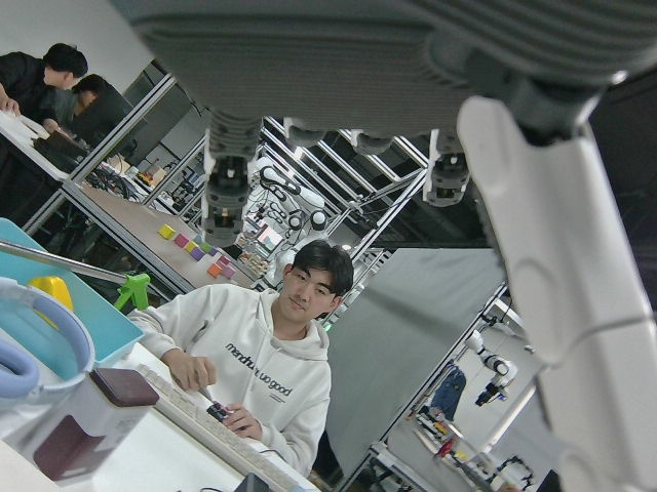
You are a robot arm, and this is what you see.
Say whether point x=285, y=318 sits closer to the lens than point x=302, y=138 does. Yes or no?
No
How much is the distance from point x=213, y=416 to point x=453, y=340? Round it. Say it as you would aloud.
One hundred fifty-one centimetres
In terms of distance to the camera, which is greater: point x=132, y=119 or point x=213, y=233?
Point x=132, y=119
